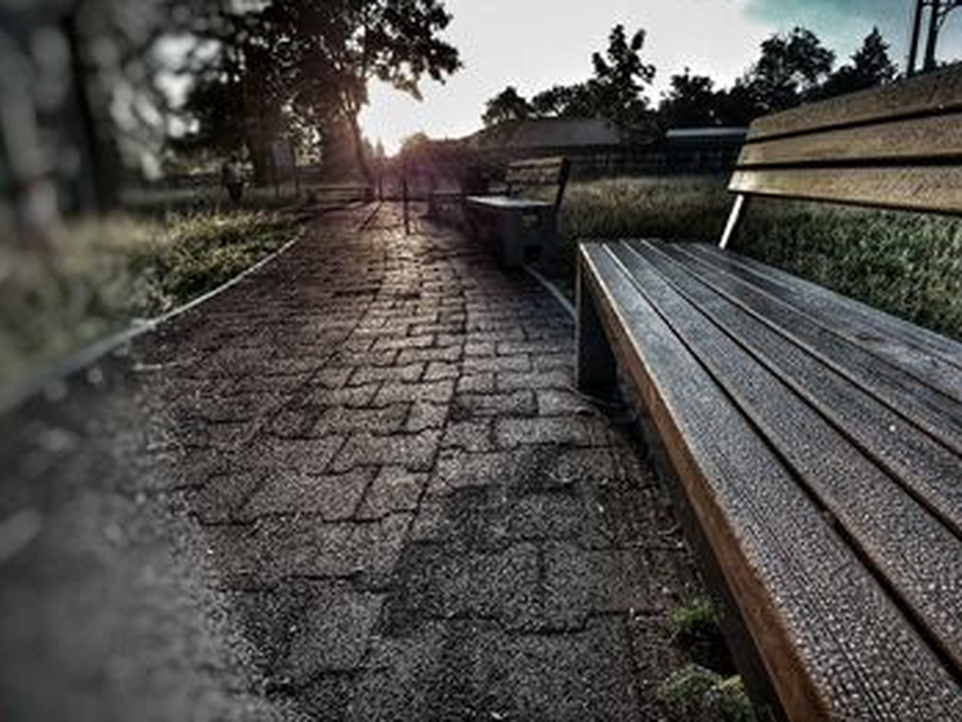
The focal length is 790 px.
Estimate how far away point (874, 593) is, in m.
0.758
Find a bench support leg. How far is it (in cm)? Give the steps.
Location: (592, 347)
Endpoints: (579, 269), (604, 399)
Apparent size = √((604 − 579)² + (399 − 269)²) = 132 px
Physical size ≈ 42.5 cm
Depth = focal length × physical size ÷ apparent size = 790 × 42.5 ÷ 132 = 254.4 cm
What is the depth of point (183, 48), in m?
0.628
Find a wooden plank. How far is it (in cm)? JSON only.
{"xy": [897, 532], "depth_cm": 83.3}
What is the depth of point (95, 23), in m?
0.573
